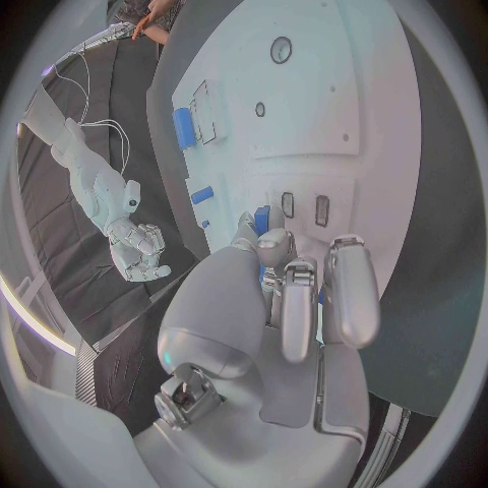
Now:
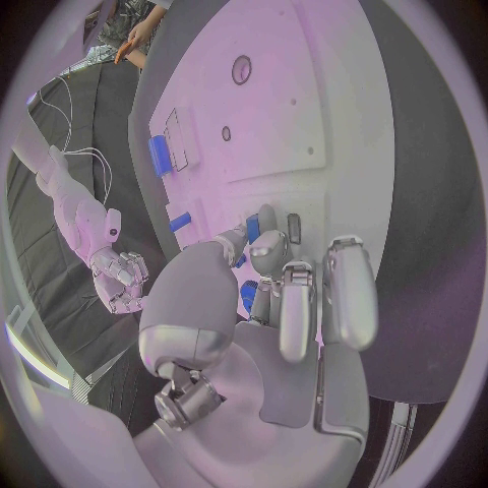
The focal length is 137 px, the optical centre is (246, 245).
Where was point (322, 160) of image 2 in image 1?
[356, 148]
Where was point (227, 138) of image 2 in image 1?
[260, 114]
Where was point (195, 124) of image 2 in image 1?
[225, 98]
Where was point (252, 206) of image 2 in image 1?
[280, 185]
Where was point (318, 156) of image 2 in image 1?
[352, 143]
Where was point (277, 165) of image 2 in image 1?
[311, 146]
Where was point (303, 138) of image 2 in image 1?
[339, 125]
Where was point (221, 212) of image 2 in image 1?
[246, 189]
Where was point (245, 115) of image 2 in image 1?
[281, 94]
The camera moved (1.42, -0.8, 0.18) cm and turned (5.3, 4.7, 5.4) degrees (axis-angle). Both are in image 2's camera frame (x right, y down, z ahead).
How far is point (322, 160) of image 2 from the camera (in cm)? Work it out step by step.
Same point in image 1: (356, 148)
Lens distortion: too large to triangulate
Depth ≈ 7.9 cm
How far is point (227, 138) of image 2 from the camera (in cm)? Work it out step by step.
Same point in image 1: (260, 114)
Lens distortion: too large to triangulate
Depth ≈ 12.1 cm
